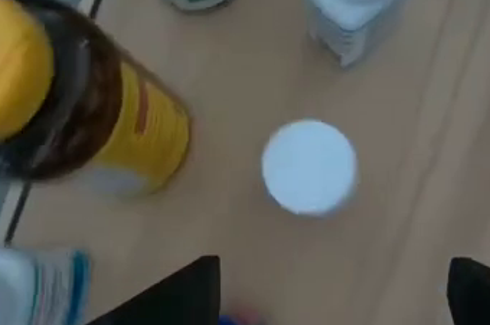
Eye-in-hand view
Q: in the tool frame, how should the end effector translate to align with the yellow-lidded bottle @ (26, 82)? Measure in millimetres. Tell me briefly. I'd say 91 mm to the left and 42 mm up.
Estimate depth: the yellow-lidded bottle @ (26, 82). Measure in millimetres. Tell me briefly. About 136 mm.
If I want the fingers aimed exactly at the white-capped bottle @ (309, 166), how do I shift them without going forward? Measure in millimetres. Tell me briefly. 7 mm to the left and 5 mm up.
